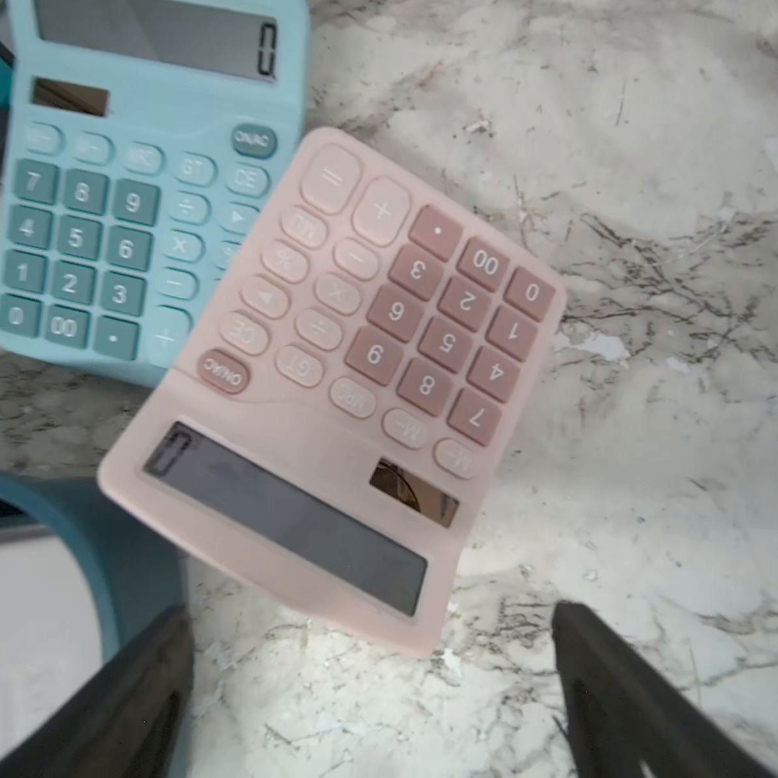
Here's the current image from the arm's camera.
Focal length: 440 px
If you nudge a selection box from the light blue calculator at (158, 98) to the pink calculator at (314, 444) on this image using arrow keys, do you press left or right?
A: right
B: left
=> A
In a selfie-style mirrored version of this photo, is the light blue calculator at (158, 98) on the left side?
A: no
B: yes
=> A
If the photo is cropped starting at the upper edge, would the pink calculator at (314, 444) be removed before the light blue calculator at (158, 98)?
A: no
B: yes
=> A
